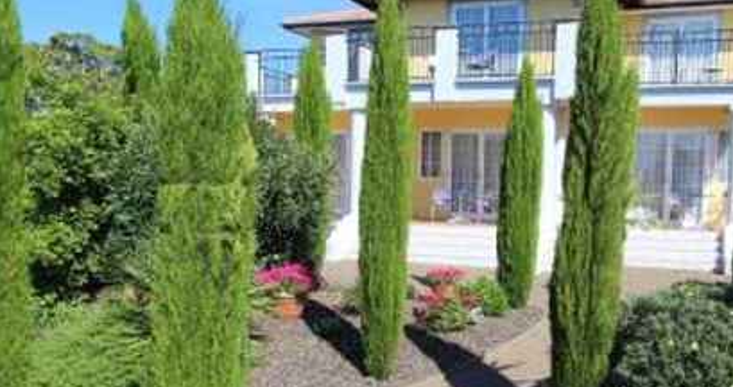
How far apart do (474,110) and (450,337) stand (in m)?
12.0

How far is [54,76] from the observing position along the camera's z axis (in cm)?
1337

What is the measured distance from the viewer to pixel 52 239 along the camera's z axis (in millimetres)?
12264

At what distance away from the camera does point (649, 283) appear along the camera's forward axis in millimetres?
14548

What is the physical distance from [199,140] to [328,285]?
9279mm

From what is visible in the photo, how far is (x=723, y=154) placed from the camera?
1946 cm

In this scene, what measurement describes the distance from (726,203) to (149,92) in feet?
42.9

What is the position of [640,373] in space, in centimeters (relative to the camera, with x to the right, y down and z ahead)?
(233, 153, 634)

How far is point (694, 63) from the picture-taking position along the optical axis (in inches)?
719

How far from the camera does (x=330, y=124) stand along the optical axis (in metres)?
16.1

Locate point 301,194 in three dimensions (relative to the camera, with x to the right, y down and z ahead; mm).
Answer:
(-1037, 22, 12720)

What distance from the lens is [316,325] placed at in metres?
10.6

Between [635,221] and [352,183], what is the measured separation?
7408 mm

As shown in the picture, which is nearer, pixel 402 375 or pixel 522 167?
pixel 402 375

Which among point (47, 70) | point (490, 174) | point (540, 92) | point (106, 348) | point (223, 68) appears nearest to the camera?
point (223, 68)

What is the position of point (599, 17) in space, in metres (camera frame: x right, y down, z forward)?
(2.14, -1.62, 7.08)

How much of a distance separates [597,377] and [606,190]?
171 centimetres

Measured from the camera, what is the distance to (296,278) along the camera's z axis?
1085 centimetres

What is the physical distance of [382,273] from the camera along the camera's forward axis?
881cm

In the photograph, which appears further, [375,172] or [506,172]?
[506,172]

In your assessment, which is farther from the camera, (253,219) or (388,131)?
(388,131)

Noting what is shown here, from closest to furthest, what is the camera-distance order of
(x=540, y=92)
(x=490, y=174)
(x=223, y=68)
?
(x=223, y=68) → (x=540, y=92) → (x=490, y=174)

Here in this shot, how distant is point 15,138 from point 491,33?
630 inches
